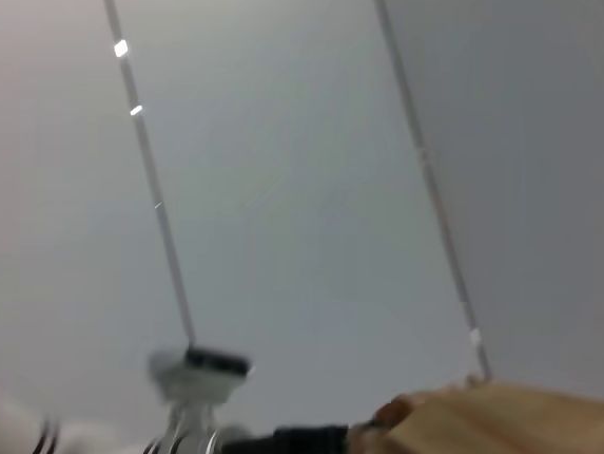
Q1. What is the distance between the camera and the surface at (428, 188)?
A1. Approx. 973 millimeters.

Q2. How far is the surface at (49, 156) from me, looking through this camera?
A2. Approx. 861 millimeters.

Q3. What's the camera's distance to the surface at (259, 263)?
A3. Approx. 902 millimeters.

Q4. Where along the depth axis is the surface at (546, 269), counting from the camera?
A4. Approx. 805 millimeters.

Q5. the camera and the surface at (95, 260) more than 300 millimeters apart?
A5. Yes.

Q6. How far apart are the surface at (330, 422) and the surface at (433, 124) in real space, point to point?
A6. Approx. 468 millimeters.

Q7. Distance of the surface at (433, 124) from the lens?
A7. Approx. 982 millimeters.

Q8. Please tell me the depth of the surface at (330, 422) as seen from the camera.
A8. Approx. 892 millimeters.

